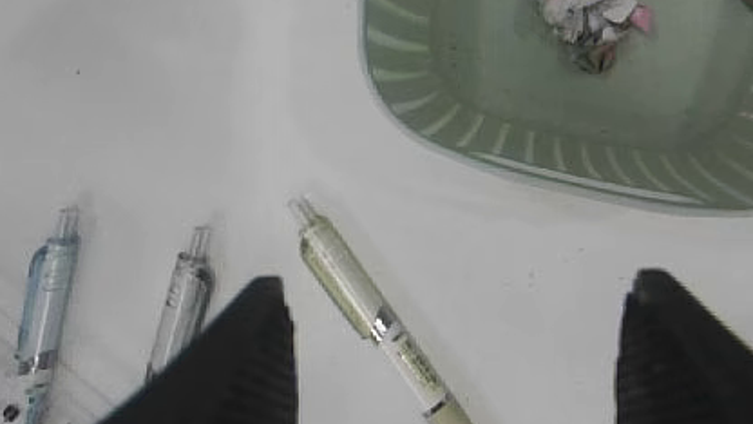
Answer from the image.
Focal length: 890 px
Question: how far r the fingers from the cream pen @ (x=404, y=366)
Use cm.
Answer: That's about 22.5 cm.

